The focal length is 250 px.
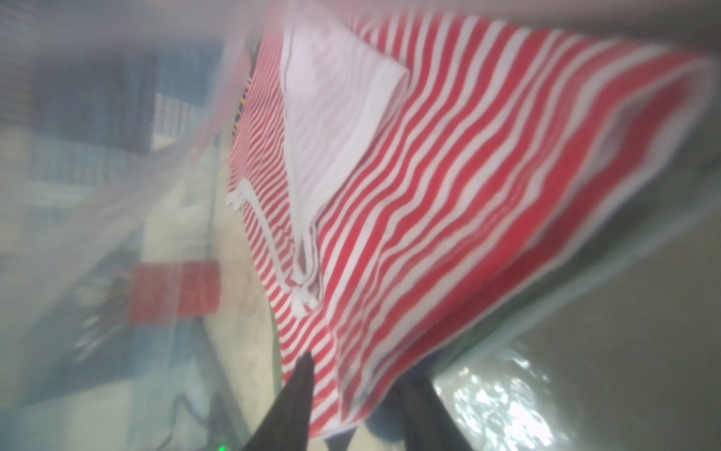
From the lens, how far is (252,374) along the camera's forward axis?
1.007 ft

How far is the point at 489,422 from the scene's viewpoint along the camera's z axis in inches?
4.47

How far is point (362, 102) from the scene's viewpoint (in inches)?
4.93

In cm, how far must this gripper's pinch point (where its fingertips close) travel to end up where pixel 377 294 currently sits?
2.9

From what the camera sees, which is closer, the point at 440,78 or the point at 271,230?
the point at 440,78

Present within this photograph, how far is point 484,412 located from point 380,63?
0.156m

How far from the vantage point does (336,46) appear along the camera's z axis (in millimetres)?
140

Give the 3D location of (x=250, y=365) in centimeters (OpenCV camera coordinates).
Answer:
(-13.1, 16.3, 31.3)

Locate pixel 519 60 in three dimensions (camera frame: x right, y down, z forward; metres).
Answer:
(0.052, -0.048, 0.080)

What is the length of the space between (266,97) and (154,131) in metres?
0.394

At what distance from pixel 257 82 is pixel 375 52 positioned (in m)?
0.173

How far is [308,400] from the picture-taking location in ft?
0.270

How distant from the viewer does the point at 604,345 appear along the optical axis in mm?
87

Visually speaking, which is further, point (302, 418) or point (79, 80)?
point (79, 80)

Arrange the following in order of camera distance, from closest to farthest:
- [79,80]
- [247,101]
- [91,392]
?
[247,101]
[79,80]
[91,392]

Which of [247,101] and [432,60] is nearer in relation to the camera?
[432,60]

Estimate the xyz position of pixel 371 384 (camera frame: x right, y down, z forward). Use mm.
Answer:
(6, 56, 95)

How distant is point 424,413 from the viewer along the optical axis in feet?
0.219

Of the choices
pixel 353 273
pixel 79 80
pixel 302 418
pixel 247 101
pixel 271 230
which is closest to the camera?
pixel 302 418

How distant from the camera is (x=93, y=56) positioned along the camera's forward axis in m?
0.414

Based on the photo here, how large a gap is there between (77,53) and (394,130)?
58.5cm

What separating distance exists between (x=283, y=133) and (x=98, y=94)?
46.3 cm

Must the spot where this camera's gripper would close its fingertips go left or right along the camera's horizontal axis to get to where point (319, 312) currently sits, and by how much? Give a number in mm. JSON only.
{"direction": "left", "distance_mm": 22}

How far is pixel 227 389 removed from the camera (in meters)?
0.372

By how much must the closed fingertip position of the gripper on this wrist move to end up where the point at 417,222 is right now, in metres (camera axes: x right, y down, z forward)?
(0.025, -0.051, 0.012)

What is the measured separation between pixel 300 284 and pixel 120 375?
1.974 ft

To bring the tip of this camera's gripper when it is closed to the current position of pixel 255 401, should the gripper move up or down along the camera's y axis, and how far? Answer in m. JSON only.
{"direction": "down", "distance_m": 0.144}
